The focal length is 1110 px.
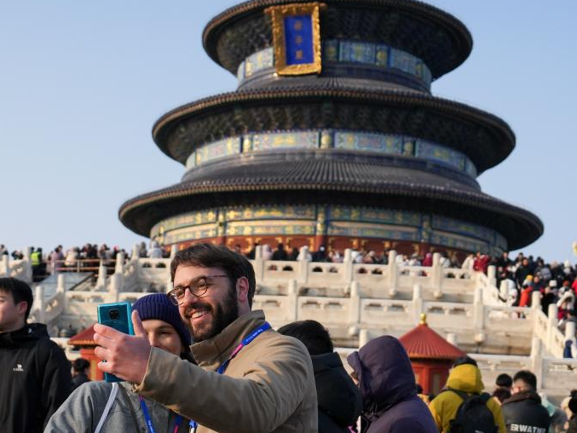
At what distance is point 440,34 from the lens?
38.7 meters

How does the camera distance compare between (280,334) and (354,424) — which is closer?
(280,334)

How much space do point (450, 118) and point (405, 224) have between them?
166 inches

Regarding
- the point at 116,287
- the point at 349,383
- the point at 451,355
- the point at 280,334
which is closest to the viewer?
the point at 280,334

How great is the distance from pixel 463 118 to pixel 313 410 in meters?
32.7

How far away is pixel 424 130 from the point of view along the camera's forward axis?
117 feet

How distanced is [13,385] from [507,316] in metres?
15.6

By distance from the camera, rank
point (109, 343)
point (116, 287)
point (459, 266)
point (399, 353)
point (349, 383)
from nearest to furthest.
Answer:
point (109, 343)
point (349, 383)
point (399, 353)
point (116, 287)
point (459, 266)

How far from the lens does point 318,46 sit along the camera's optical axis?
36.6 m

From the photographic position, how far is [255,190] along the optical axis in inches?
1300

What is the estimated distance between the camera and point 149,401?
4021mm

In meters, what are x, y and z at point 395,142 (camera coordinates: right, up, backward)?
(3.40, 2.36, -35.37)

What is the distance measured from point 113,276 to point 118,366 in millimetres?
20463

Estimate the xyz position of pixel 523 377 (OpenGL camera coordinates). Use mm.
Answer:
(1758, -1201, -8274)

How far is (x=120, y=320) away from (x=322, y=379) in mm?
1426

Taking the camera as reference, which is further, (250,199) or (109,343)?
(250,199)

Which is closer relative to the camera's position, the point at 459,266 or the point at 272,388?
the point at 272,388

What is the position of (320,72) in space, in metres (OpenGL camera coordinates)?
(1.08, 4.77, -36.74)

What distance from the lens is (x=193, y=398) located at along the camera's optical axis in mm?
2944

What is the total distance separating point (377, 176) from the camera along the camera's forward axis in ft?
109

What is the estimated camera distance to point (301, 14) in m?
36.6

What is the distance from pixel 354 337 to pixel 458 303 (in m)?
2.36

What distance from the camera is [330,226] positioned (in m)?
33.4
